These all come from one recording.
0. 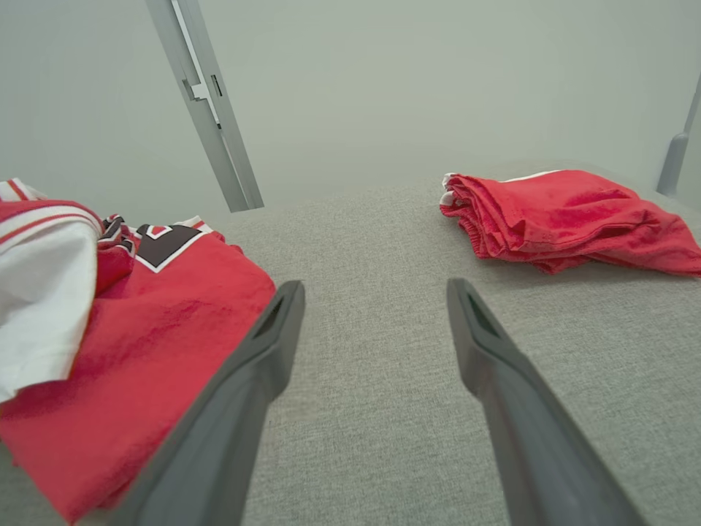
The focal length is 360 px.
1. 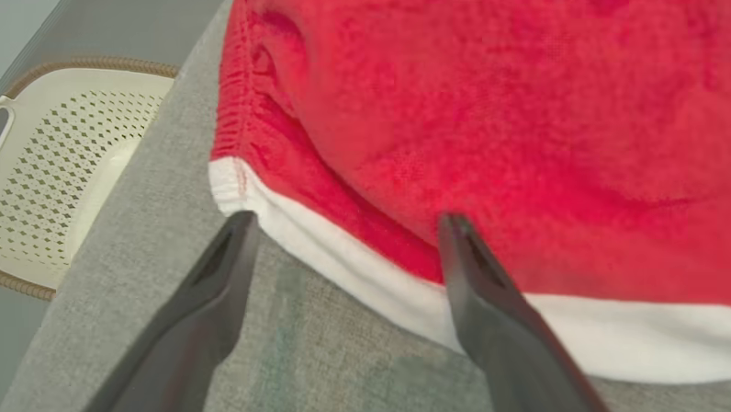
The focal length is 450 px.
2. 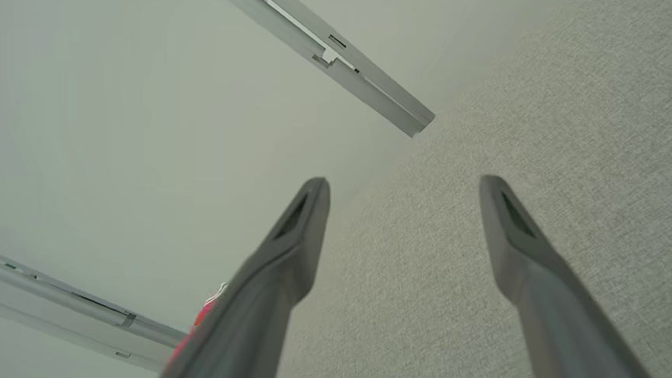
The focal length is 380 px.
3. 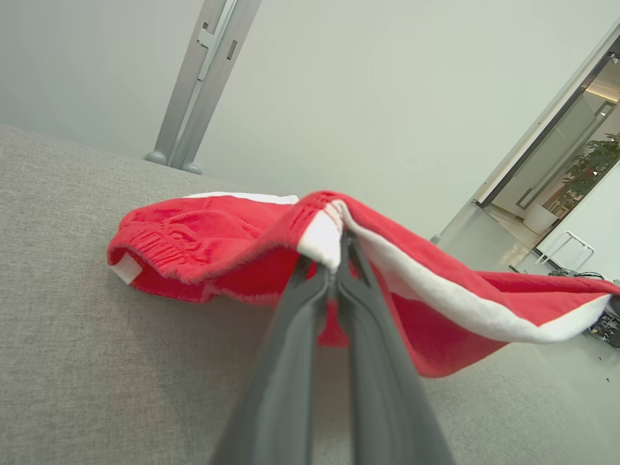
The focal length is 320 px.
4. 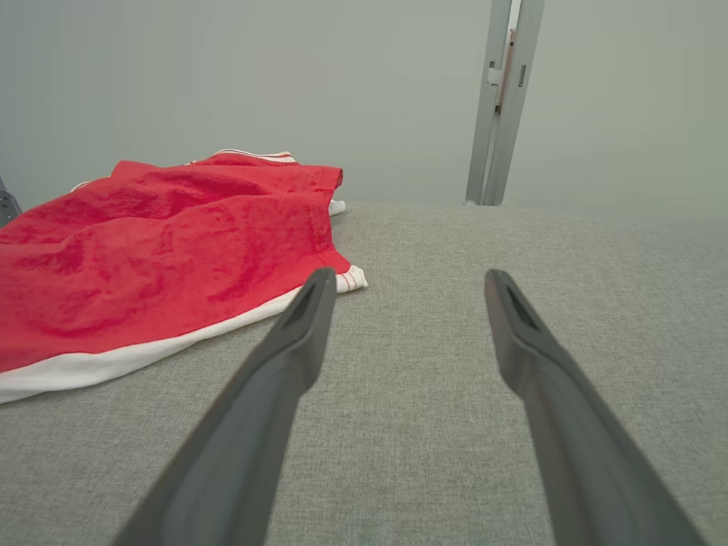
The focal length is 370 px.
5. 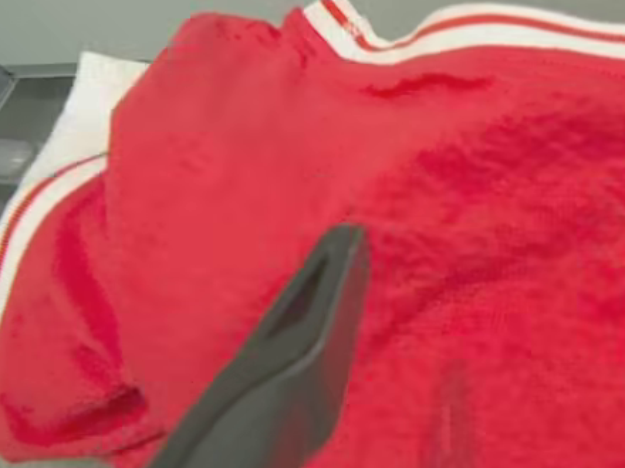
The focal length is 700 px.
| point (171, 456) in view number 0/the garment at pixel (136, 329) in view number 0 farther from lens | the garment at pixel (136, 329) in view number 0 |
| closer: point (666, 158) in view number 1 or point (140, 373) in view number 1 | point (140, 373) in view number 1 |
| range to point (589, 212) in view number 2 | 19.6 cm |
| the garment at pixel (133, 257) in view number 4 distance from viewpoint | 27.8 cm |
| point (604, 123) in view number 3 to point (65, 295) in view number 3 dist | 494.6 cm |
